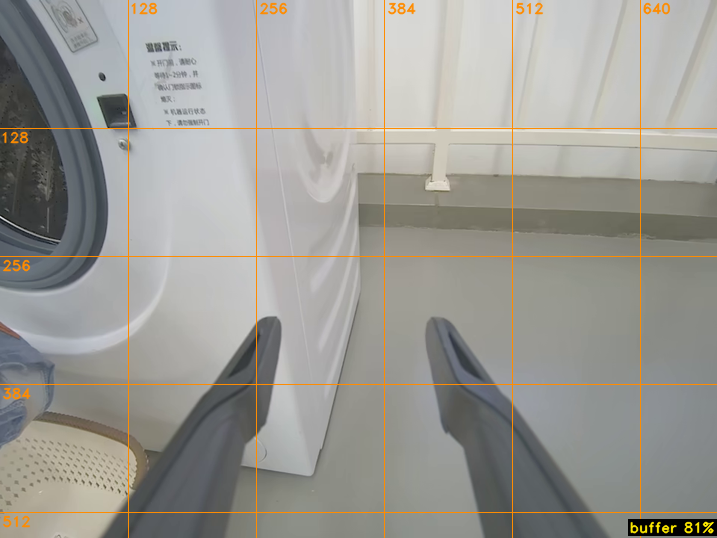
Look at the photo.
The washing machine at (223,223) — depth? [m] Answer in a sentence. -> The washing machine at (223,223) is at a depth of 0.249 m.
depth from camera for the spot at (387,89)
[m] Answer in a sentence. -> The depth at the spot at (387,89) is 0.920 m.
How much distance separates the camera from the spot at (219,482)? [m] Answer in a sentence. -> The depth of the spot at (219,482) is 0.060 m.
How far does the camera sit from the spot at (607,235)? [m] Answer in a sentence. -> In camera coordinates, the spot at (607,235) has a depth of 0.933 m.
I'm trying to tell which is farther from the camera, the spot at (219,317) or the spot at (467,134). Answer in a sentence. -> Of the spot at (219,317) and the spot at (467,134), the one farther from the camera is the spot at (467,134).
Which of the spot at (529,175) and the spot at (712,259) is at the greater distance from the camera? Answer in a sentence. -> Of the two, the spot at (529,175) and the spot at (712,259), the farther is the spot at (529,175).
